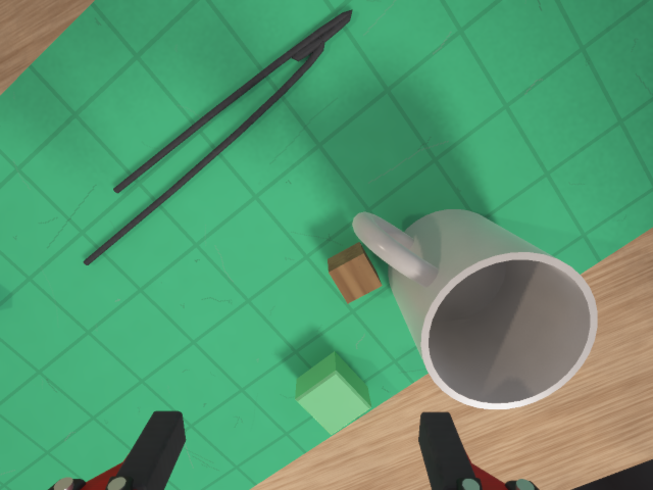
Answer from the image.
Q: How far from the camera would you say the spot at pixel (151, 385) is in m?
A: 0.25 meters or so.
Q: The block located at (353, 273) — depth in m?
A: That's 0.21 meters.
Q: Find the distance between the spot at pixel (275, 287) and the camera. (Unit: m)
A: Depth: 0.23 meters.
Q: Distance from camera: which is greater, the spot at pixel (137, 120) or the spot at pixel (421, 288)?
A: Probably the spot at pixel (137, 120).
